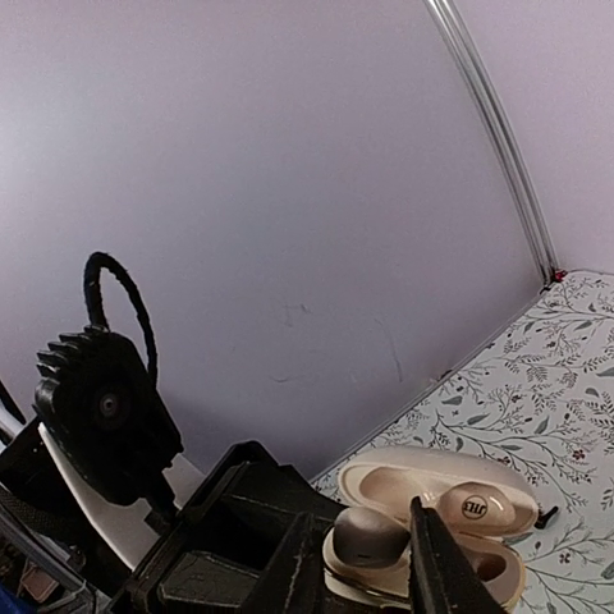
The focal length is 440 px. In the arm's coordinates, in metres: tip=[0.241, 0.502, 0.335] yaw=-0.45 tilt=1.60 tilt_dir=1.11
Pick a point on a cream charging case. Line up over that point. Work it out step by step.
Cream charging case: at (381, 479)
Spot straight below the gripper: (368, 530)
Offset right in the image ≈ 0.005 m
Offset up in the image ≈ 0.016 m
Image right, in the arm's axes = (cos(yaw), sin(yaw)) = (cos(-0.45), sin(-0.45)) = (0.900, -0.435)
Image up, in the arm's axes = (-sin(yaw), cos(yaw)) = (0.435, 0.900)
Move = offset right * image right + offset up * image up = 0.005 * (0.900, -0.435) + 0.016 * (0.435, 0.900) = (0.011, 0.012) m
Target = tip + move = (0.241, 0.502) + (0.011, 0.012) = (0.252, 0.514) m
Length of the move = sqrt(0.011^2 + 0.012^2) = 0.016 m
Lined up before moving (within 0.02 m)? 0.016 < 0.02, so yes
